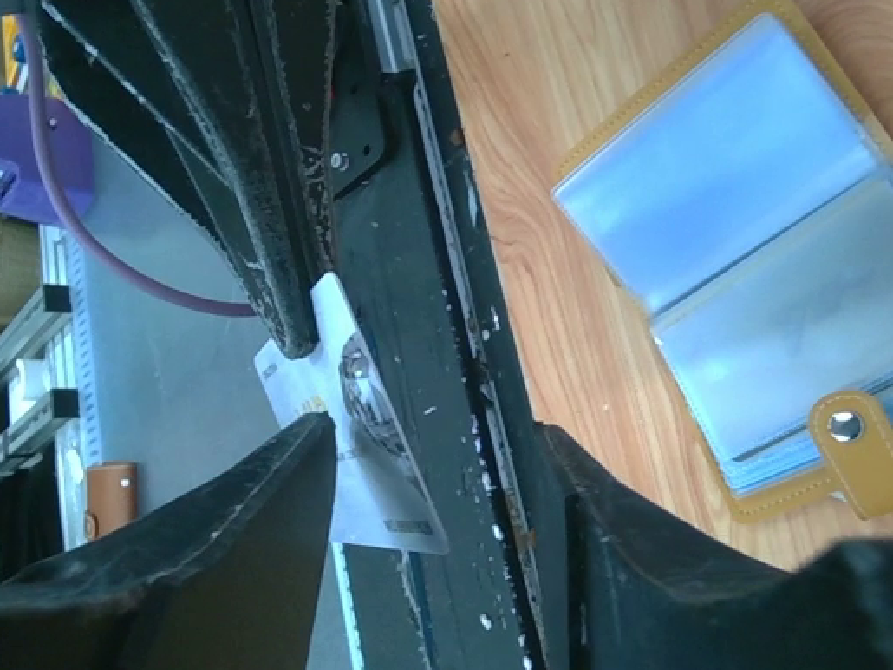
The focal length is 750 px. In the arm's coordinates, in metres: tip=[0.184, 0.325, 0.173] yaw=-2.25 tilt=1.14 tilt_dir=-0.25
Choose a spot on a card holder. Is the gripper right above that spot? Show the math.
Card holder: pixel (739, 191)
Going straight down, the gripper lands at: (429, 434)
Gap right in the image ≈ 0.008 m
Gap up in the image ≈ 0.080 m
Image right, in the arm's axes = (cos(yaw), sin(yaw)) = (cos(-2.25), sin(-2.25)) = (-0.628, -0.778)
Image up, in the arm's axes = (-sin(yaw), cos(yaw)) = (0.778, -0.628)
Move = gap right * image right + gap up * image up = 0.008 * (-0.628, -0.778) + 0.080 * (0.778, -0.628) = (0.057, -0.056) m
Target = tip + move = (0.184, 0.325) + (0.057, -0.056) = (0.241, 0.269) m
Distance to move = sqrt(0.057^2 + (-0.056)^2) = 0.080 m
Lined up (within 0.02 m)? 0.080 >= 0.02, so no
